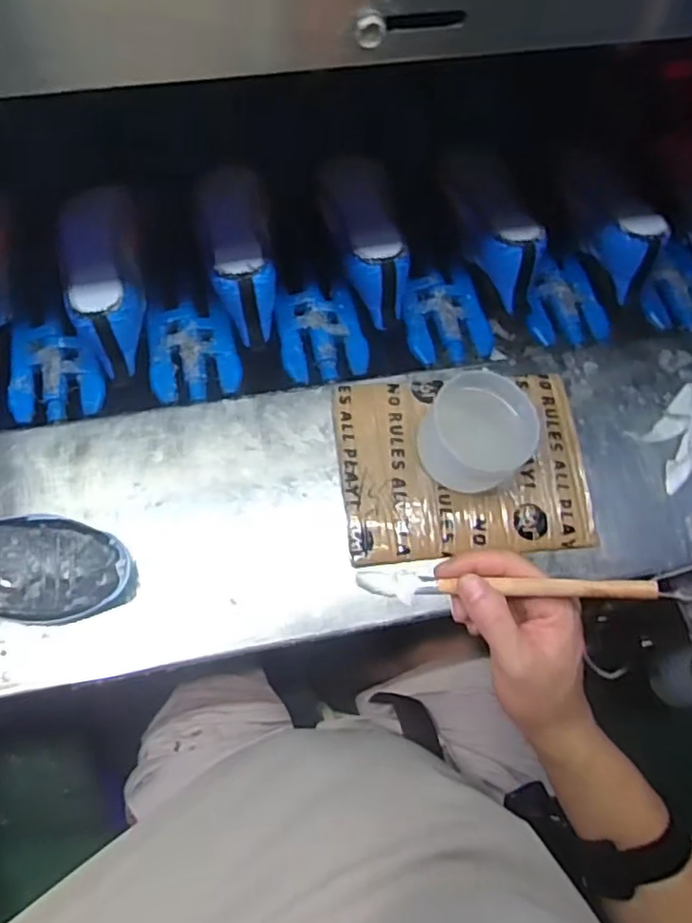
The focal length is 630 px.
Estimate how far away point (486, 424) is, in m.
0.533
